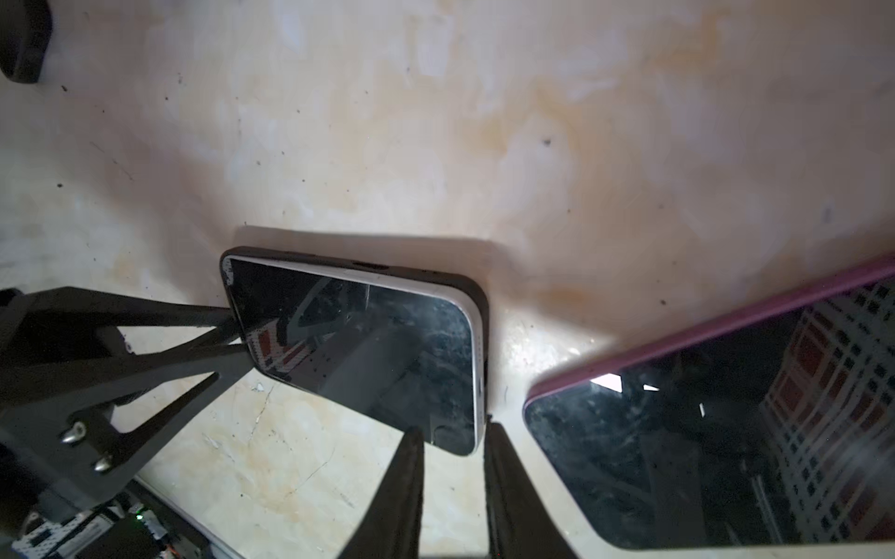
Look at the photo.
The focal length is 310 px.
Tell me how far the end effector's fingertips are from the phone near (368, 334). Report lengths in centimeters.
5.9 cm, roughly.
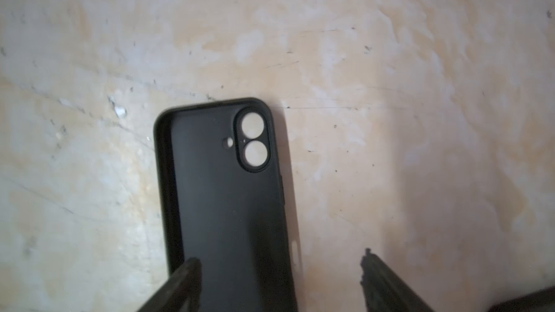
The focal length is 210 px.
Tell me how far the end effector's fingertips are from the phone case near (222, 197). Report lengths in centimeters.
6.1 cm, roughly.
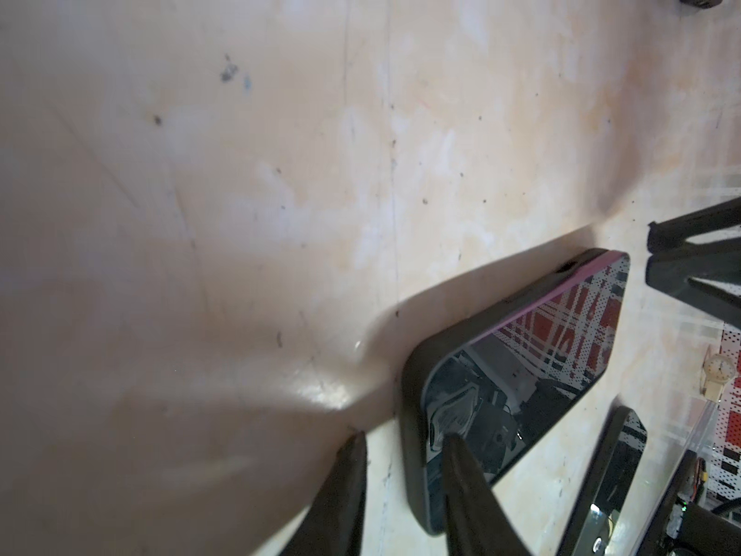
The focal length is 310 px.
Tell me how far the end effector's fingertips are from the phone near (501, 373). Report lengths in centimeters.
4.9 cm, roughly.
